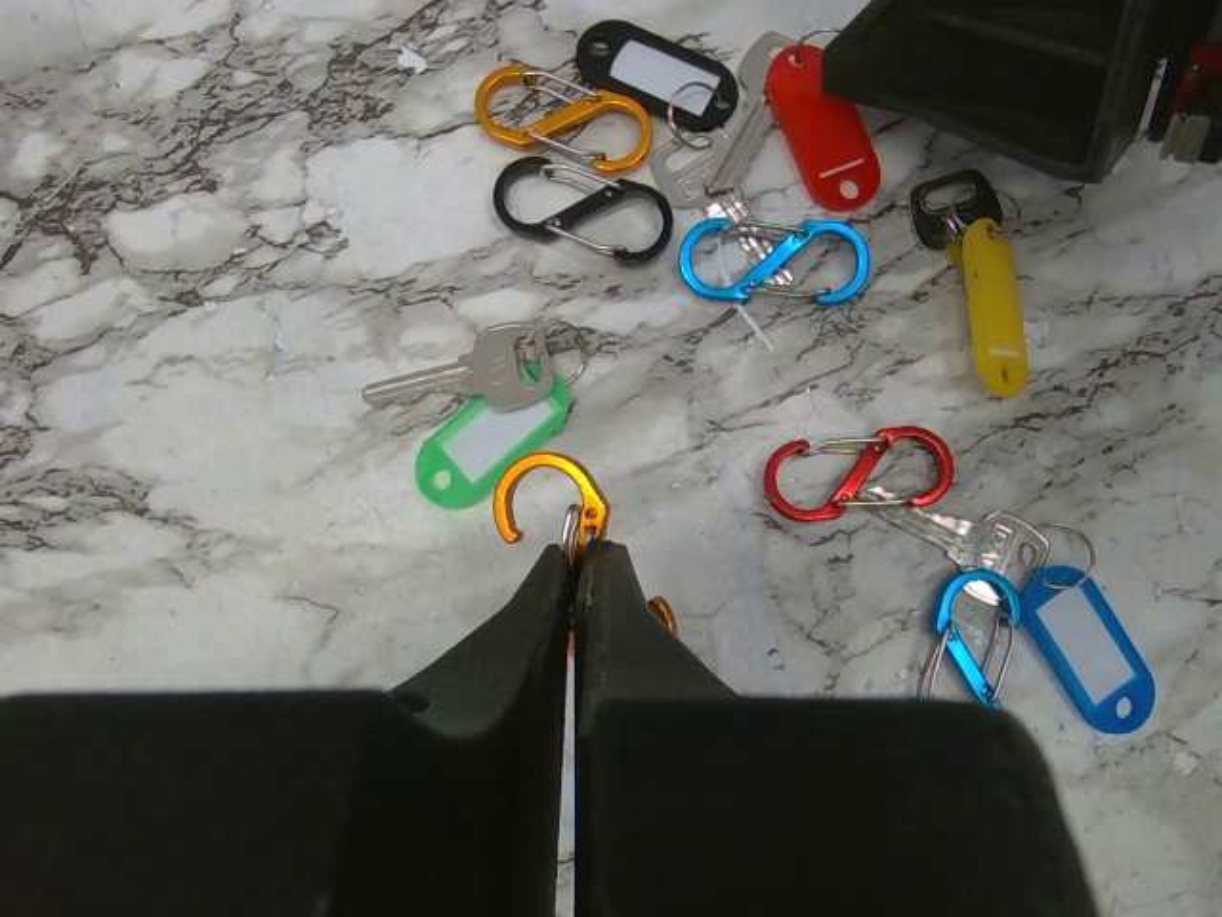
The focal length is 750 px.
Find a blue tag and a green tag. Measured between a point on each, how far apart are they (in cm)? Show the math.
Blue tag: at (1104, 677), depth ≈ 19.7 cm
Green tag: at (482, 440), depth ≈ 20.3 cm
Gap in the image plane ≈ 17.8 cm
Depth gap = 20.3 - 19.7 = 0.6 cm
Straight-line distance = sqrt(gap in the image plane^2 + depth gap^2) = sqrt(17.8^2 + 0.6^2) = 17.8 cm
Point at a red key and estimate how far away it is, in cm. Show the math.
Position in the image: (825, 132)
Edges: (788, 48), (857, 207)
Apparent size = sqrt((857 - 788)^2 + (207 - 48)^2) = 173 px
Physical size ≈ 5.0 cm
Depth = focal length * physical size / apparent size = 750 * 5.0 / 173 = 21.7 cm
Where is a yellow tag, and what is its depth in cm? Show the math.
Position in the image: (982, 256)
Edges: (973, 224), (1015, 393)
Apparent size = sqrt((1015 - 973)^2 + (393 - 224)^2) = 174 px
Physical size ≈ 4.7 cm
Depth = focal length * physical size / apparent size = 750 * 4.7 / 174 = 20.3 cm
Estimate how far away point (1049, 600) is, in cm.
19.7
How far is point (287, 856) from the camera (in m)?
0.029
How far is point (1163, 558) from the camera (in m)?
0.202
